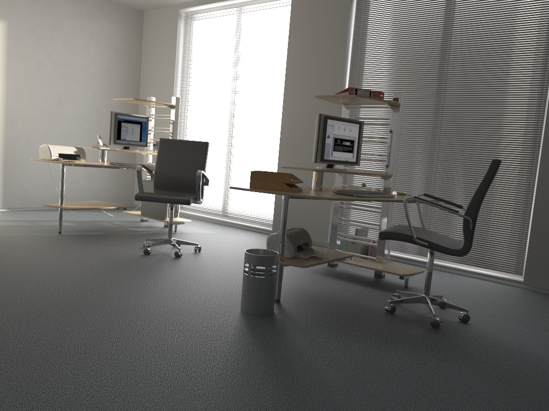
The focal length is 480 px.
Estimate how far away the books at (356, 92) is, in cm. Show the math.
Edges: (335, 93), (383, 98)
True size ~ 39.9 cm
Apparent size = sqrt((383 - 335)**2 + (98 - 93)**2) = 48 px
Depth = focal length * true size / apparent size = 480 * 39.9 / 48 = 399.0 cm
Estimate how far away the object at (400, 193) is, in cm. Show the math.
Edges: (391, 193), (406, 194)
True size ~ 12.3 cm
Apparent size = sqrt((406 - 391)**2 + (194 - 193)**2) = 15 px
Depth = focal length * true size / apparent size = 480 * 12.3 / 15 = 393.6 cm
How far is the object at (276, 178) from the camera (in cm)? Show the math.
Edges: (250, 176), (301, 180)
True size ~ 34.5 cm
Apparent size = sqrt((301 - 250)**2 + (180 - 176)**2) = 51 px
Depth = focal length * true size / apparent size = 480 * 34.5 / 51 = 324.7 cm
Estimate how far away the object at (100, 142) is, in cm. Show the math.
Edges: (92, 146), (109, 146)
True size ~ 18.6 cm
Apparent size = 109 - 92 = 17 px
Depth = focal length * true size / apparent size = 480 * 18.6 / 17 = 525.2 cm
